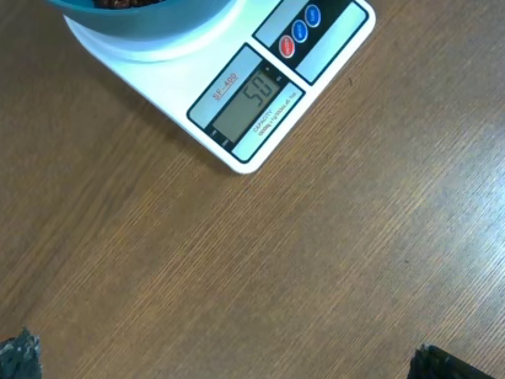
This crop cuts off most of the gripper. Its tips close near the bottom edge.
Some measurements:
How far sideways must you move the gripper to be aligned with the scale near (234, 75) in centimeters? 0.3 right
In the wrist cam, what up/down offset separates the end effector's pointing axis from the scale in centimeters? 4.1 up
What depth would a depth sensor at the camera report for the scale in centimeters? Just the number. 28.2
